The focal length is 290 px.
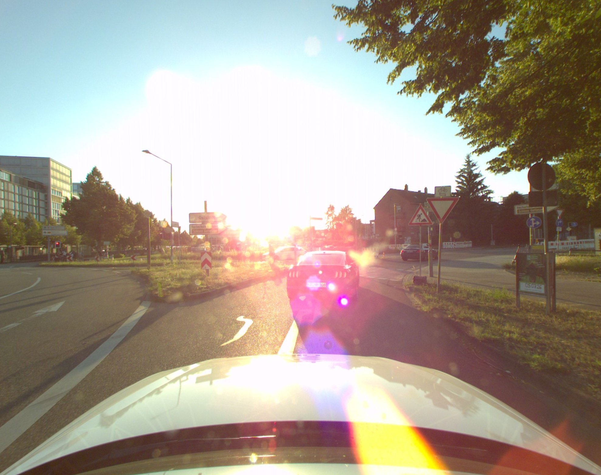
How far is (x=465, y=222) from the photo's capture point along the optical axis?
57.9 meters

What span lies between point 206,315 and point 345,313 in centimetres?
330

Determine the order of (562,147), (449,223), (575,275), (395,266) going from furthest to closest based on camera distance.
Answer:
(449,223), (395,266), (575,275), (562,147)

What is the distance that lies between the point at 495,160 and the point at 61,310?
1101 centimetres

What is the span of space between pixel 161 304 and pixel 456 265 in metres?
18.5

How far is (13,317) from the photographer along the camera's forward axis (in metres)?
6.76

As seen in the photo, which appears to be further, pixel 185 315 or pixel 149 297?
pixel 149 297

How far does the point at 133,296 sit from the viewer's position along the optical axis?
32.2ft

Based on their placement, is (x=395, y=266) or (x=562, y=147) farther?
(x=395, y=266)

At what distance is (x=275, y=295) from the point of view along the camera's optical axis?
9.51 metres

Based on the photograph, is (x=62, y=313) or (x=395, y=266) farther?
(x=395, y=266)

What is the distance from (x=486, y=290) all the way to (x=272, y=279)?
28.3 feet

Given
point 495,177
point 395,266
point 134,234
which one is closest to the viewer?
point 495,177

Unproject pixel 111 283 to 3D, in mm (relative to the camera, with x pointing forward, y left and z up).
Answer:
(13859, 9121, -2205)

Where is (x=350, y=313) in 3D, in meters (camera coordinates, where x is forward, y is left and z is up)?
(6.85, -1.14, -1.75)

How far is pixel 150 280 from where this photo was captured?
13.8 meters

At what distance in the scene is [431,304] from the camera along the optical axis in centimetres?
710

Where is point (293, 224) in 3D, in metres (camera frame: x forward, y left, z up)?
(23.36, 0.59, 0.99)

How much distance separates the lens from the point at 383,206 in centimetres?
6680

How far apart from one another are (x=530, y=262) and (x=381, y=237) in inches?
2459

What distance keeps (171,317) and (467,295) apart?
784cm

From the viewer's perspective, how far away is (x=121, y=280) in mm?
14987

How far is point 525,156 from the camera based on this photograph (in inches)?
233
